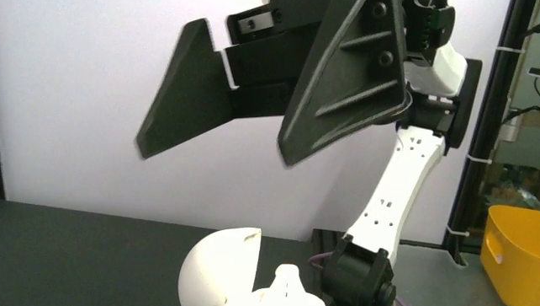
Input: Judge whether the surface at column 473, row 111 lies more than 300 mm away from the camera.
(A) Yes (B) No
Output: (A) Yes
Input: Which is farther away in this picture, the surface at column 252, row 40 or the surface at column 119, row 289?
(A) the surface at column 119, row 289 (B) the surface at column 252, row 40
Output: (A) the surface at column 119, row 289
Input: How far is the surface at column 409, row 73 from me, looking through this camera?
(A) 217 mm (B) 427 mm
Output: (B) 427 mm
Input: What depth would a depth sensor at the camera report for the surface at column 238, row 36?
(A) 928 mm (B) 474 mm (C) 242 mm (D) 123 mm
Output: (C) 242 mm
